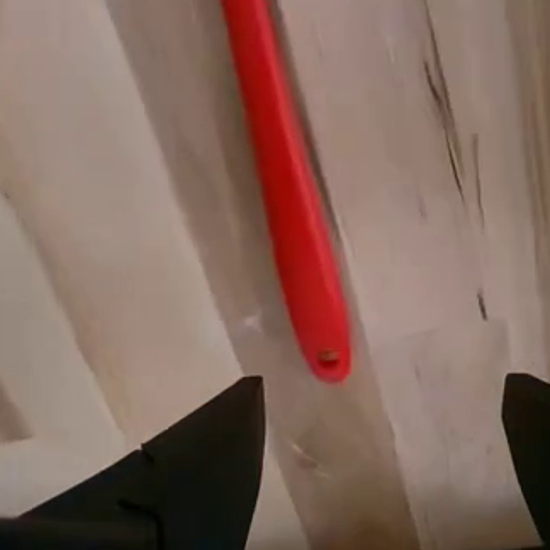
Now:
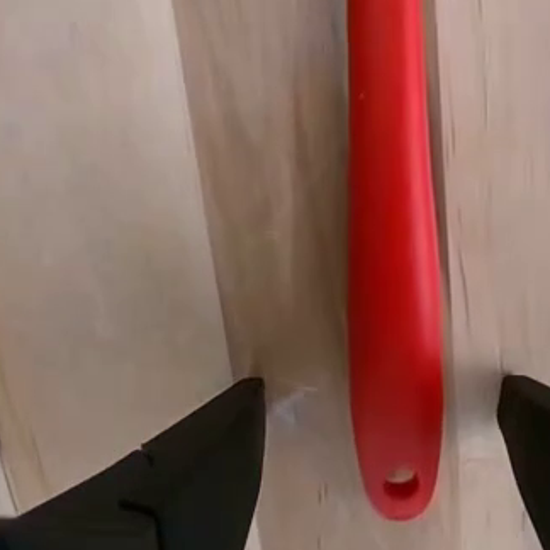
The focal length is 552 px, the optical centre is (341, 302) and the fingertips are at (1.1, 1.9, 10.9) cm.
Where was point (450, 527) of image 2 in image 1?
[369, 381]
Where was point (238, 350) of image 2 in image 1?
[217, 291]
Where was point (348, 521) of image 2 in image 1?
[306, 387]
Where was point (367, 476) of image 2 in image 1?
[309, 359]
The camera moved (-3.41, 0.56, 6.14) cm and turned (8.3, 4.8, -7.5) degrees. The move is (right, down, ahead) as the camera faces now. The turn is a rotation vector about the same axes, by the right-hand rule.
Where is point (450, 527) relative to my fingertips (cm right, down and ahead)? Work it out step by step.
In image 1: (369, 381)
Lens distortion: small
With the camera's turn undone = (369, 381) rotated by (-8.3, -4.8, 7.5) degrees = (307, 465)
Disparity in x = 307 - 450 = -143 px
Pixels from centre = 307 - 341 = -34 px
Depth = (focal length * move right - pixels from centre * move ahead) / disparity = (552 * (-3.41) - (-34) * 6.14) / (-143) = (-1882.32 - (-208.76)) / (-143) = -1673.56 / (-143) = 11.7 cm
Right of the camera = (x - centre x) * depth / focal length = (450 - 341) * 11.7 / 552 = 2.3 cm
Down from the camera = (y - centre y) * depth / focal length = (527 - 302) * 11.7 / 552 = 4.8 cm
Offset = (right, down, depth) - fingertips = (2.3, 4.8, 11.7) - (1.1, 1.9, 10.9) = (1.2, 2.9, 0.8) cm
Between the fingers? no
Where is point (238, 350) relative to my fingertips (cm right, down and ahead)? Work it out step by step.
In image 1: (217, 291)
Lens distortion: small
With the camera's turn undone = (217, 291) rotated by (-8.3, -4.8, 7.5) degrees = (164, 352)
Disparity in x = 164 - 238 = -74 px
Pixels from centre = 164 - 341 = -177 px
Depth = (focal length * move right - pixels from centre * move ahead) / disparity = (552 * (-3.41) - (-177) * 6.14) / (-74) = (-1882.32 - (-1086.78)) / (-74) = -795.54 / (-74) = 10.8 cm
Right of the camera = (x - centre x) * depth / focal length = (238 - 341) * 10.8 / 552 = -2.0 cm
Down from the camera = (y - centre y) * depth / focal length = (350 - 302) * 10.8 / 552 = 0.9 cm
Offset = (right, down, depth) - fingertips = (-2.0, 0.9, 10.8) - (1.1, 1.9, 10.9) = (-3.1, -1.0, -0.1) cm
Between the fingers? maybe
